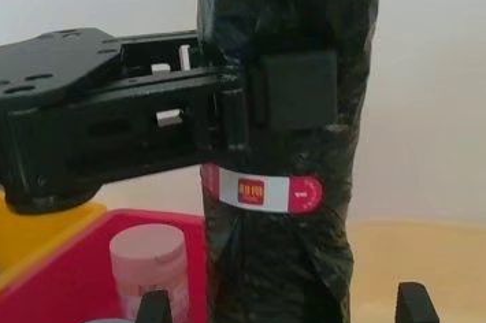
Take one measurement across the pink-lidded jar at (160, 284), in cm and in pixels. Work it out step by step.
True size ≈ 4.6 cm
Opposite edges: (117, 286), (186, 283)
Size in the image = √((186 - 117)² + (286 - 283)²) = 69 px
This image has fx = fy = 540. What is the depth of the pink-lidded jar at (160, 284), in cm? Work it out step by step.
Depth = focal length · true size / size in the image = 540 · 4.6 / 69 = 36.0 cm
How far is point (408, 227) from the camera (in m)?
0.400
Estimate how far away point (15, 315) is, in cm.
33.4
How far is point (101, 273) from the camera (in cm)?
42.2
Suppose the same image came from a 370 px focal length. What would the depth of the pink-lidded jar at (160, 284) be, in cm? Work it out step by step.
Depth = focal length · true size / size in the image = 370 · 4.6 / 69 = 24.7 cm
